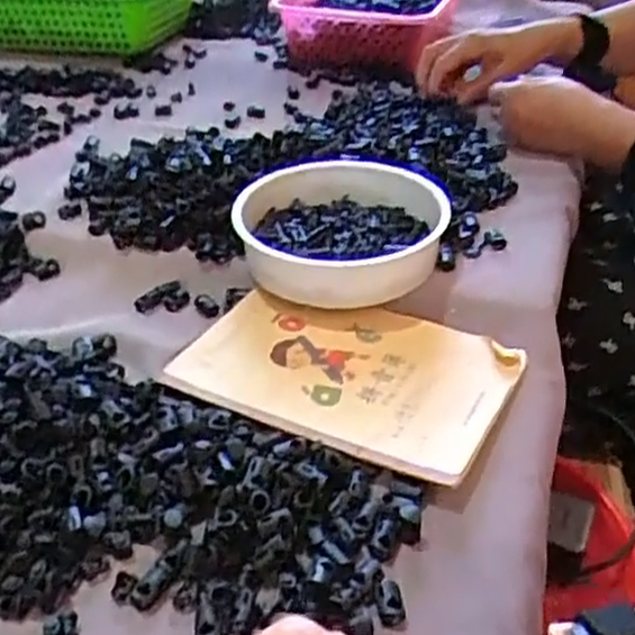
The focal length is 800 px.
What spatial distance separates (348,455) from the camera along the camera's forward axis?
18.44 inches

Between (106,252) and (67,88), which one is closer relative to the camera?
(106,252)

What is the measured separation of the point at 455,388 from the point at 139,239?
290 millimetres

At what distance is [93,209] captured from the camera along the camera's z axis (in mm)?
686

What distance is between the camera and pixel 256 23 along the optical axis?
3.766ft

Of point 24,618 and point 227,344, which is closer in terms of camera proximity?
point 24,618

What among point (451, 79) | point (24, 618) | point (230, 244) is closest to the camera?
point (24, 618)

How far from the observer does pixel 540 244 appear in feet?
2.196

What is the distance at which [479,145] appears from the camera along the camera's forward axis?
78.3cm

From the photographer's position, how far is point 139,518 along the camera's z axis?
0.434 meters

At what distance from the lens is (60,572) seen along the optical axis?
1.337 feet

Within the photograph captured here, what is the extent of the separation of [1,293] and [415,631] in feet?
1.366

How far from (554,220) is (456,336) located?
20.1 cm

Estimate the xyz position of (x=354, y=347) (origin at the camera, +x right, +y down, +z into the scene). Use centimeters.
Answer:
(2.6, 2.1, 55.2)

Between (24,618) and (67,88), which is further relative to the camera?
(67,88)

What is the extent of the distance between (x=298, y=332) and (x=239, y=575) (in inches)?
8.01

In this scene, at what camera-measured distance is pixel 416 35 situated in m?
1.044

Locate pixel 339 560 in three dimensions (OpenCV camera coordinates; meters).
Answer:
(0.012, 0.124, 0.410)

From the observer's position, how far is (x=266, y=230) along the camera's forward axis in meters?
0.631

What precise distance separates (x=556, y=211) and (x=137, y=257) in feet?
1.212

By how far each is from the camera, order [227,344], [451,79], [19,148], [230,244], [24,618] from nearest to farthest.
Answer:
[24,618] < [227,344] < [230,244] < [19,148] < [451,79]

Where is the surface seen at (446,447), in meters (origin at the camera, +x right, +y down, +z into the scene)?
(0.076, 0.077, 0.470)

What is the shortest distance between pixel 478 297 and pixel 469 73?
1.357 feet
